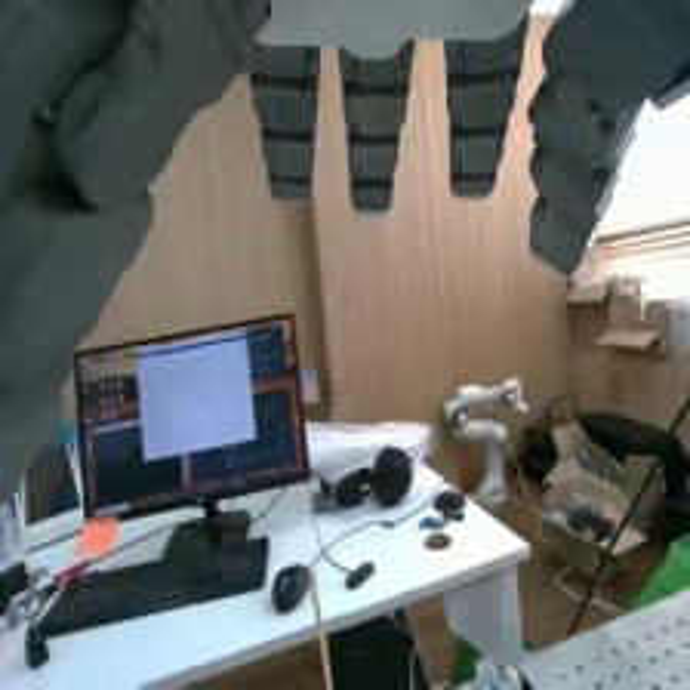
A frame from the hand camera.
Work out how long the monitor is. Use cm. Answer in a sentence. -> Measured along its longest side, the monitor is about 53.0 cm.
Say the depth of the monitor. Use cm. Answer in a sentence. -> From the lens, the monitor is about 103.7 cm away.
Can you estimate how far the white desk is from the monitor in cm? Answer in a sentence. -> Measured in 3D, the distance from the monitor to the white desk is 58.4 cm.
